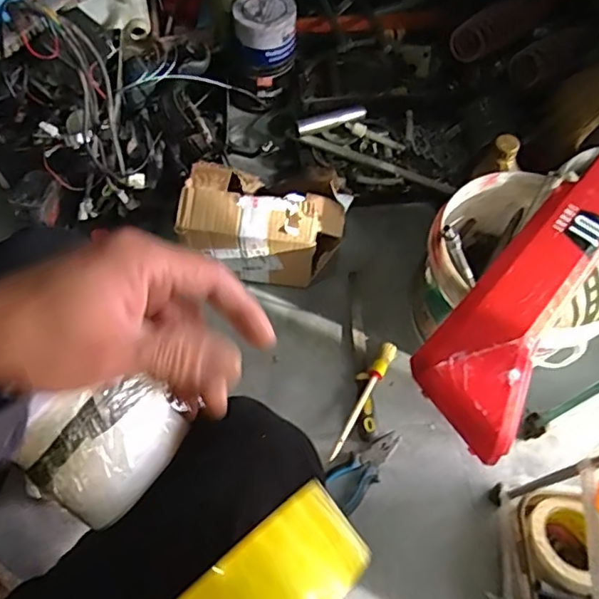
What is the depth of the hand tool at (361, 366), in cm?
94.4
